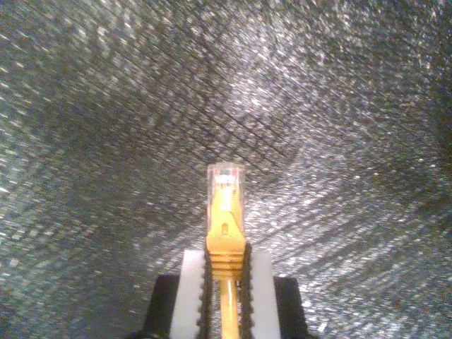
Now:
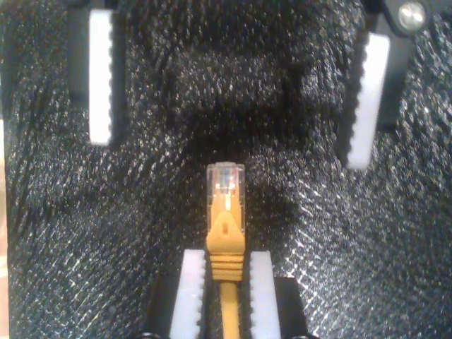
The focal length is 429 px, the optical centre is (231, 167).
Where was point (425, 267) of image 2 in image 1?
[370, 98]
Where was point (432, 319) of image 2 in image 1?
[373, 161]
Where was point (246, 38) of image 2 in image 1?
out of view
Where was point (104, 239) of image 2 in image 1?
out of view
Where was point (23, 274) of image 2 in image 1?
out of view
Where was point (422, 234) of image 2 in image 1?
[371, 55]
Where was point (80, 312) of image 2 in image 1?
out of view
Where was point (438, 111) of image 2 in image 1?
out of view
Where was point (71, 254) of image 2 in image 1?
out of view
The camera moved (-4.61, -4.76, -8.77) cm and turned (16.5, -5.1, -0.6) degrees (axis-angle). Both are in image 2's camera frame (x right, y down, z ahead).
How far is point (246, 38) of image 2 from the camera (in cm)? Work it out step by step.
In image 1: out of view, so can't triangulate
Depth by eye: about 40.1 cm
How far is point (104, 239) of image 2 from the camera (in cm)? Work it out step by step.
In image 1: out of view, so can't triangulate
Depth by eye: about 40.0 cm
